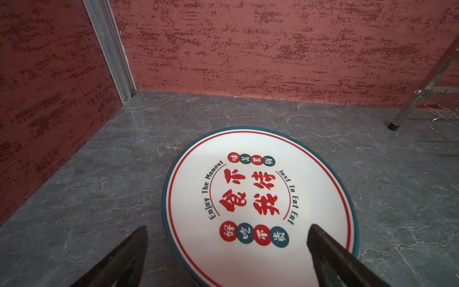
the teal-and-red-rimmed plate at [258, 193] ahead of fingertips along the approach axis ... 8.3 cm
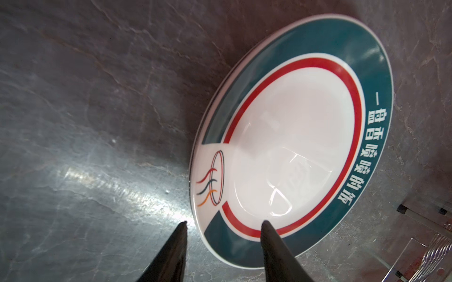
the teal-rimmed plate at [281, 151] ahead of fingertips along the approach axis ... 5.8 cm
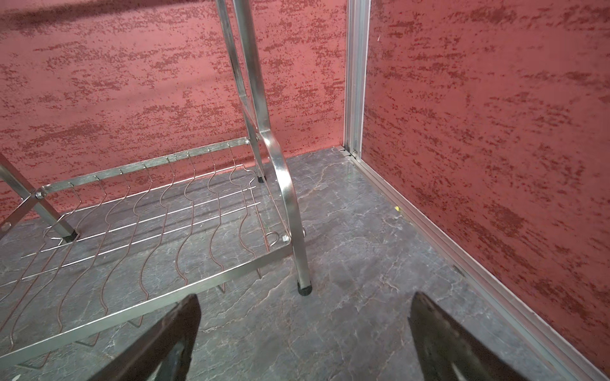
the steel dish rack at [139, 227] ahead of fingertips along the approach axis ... 21.9 cm
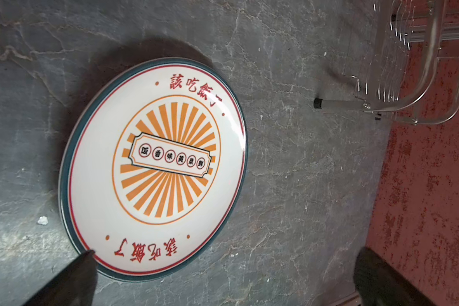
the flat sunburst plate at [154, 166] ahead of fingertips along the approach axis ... 12.5 cm
